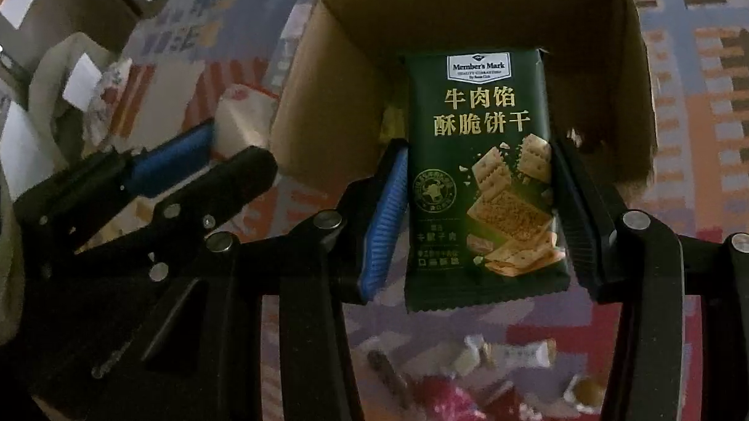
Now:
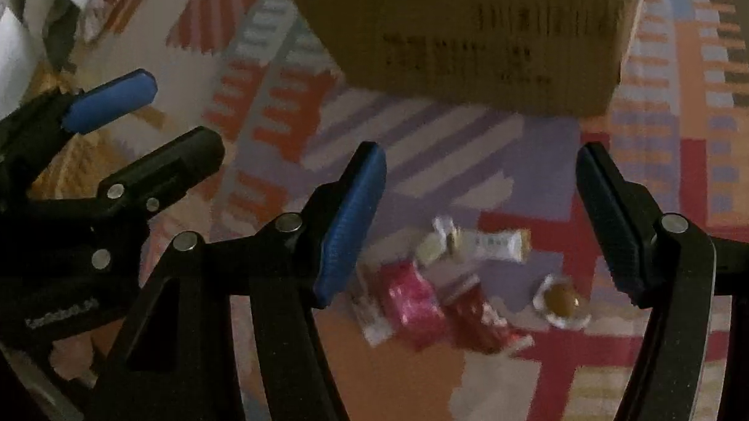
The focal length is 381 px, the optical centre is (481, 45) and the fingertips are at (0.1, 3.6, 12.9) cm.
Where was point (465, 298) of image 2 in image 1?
[502, 401]
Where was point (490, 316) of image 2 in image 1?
[526, 414]
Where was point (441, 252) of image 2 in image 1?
[475, 364]
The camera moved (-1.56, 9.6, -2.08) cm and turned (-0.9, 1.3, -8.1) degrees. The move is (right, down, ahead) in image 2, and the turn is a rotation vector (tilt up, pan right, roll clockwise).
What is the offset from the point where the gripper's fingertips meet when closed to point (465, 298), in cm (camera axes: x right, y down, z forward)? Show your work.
Match in image 1: (502, 401)
Lens distortion: too large to triangulate
Depth by eye ≈ 22.1 cm
Right of the camera ≈ -1.1 cm
Down from the camera ≈ 17.5 cm
From the fingertips = (right, down, depth) − fingertips = (-1.1, 17.5, 22.1) − (0.1, 3.6, 12.9) = (-1.2, 13.9, 9.2) cm
If I closed now, would that point be between the fingertips? no
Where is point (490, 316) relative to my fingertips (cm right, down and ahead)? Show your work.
Match in image 1: (526, 414)
Lens distortion: too large to triangulate
Depth by eye ≈ 20.9 cm
Right of the camera ≈ 0.6 cm
Down from the camera ≈ 18.2 cm
From the fingertips = (right, down, depth) − fingertips = (0.6, 18.2, 20.9) − (0.1, 3.6, 12.9) = (0.5, 14.6, 8.0) cm
If I closed now, would that point be between the fingertips? no
